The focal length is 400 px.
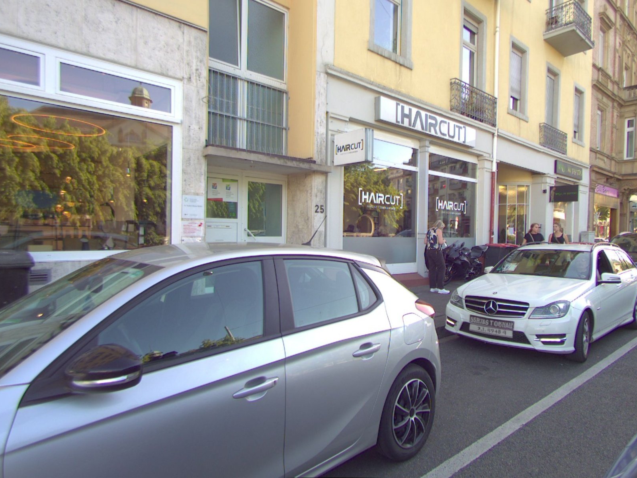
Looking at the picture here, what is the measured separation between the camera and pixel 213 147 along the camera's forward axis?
616cm

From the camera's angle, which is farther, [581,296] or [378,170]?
[378,170]

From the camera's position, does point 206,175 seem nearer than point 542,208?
Yes

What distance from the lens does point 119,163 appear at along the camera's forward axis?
31.0 ft

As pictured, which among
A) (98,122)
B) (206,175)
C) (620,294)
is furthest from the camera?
(206,175)

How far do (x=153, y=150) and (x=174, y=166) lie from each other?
1.65 meters

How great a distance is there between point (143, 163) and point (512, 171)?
13.1 meters

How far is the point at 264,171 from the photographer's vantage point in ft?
26.3

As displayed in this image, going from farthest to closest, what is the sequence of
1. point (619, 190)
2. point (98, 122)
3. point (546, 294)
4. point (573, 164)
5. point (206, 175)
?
point (619, 190) → point (573, 164) → point (206, 175) → point (98, 122) → point (546, 294)

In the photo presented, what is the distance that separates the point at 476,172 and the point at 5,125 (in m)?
13.7

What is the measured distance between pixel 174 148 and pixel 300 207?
275 centimetres

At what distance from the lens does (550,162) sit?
14.7m

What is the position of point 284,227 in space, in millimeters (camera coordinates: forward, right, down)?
(8340, -715, -236)

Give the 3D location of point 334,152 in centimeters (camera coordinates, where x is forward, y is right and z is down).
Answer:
(804, 32, -170)

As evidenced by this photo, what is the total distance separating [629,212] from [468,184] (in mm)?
16318

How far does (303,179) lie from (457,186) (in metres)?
8.46

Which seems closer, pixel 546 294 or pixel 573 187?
pixel 546 294

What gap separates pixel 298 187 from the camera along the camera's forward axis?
807 cm

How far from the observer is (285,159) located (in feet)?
23.0

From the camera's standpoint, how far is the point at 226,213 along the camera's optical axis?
7460 mm

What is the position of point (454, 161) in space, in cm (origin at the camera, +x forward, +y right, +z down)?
(1324, 462, -255)

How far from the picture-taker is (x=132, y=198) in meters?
8.62

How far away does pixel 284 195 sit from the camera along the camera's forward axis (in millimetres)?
8335
